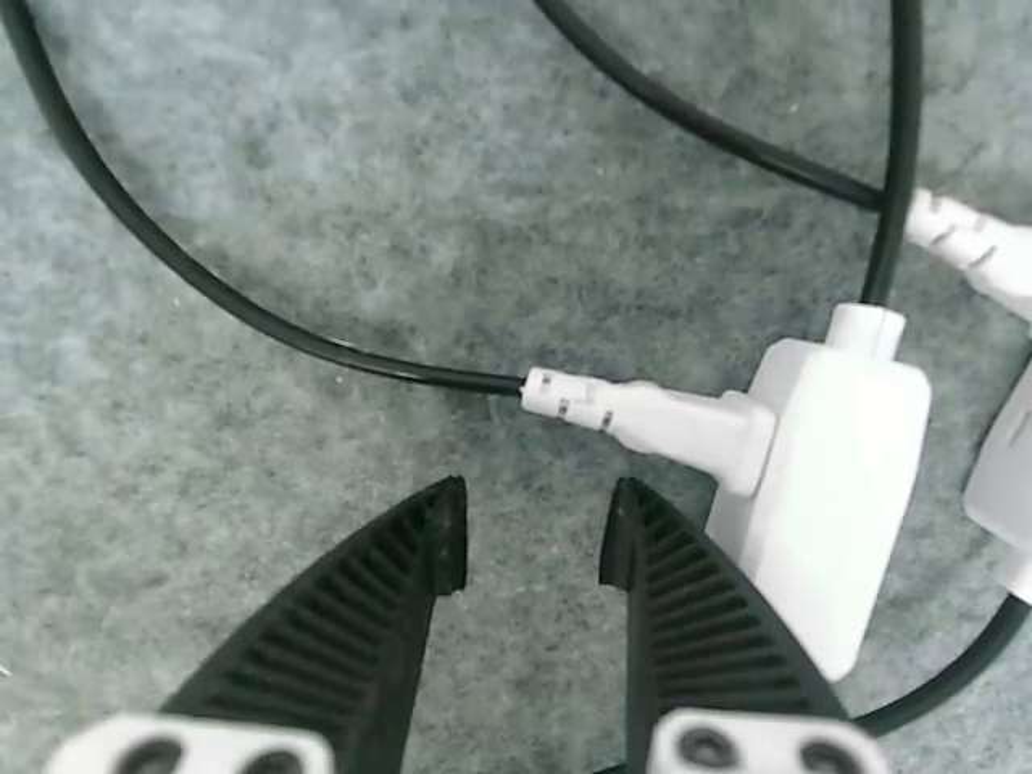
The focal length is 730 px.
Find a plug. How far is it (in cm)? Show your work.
Position in the image: (678, 423)
Edge pixels: (550, 369), (766, 454)
Apparent size = sqrt((766 - 550)^2 + (454 - 369)^2) = 232 px
Real size ≈ 3.7 cm
Depth = focal length * real size / apparent size = 730 * 3.7 / 232 = 11.6 cm
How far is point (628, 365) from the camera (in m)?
0.132
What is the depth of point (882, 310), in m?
0.114
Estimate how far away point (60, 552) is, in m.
0.138
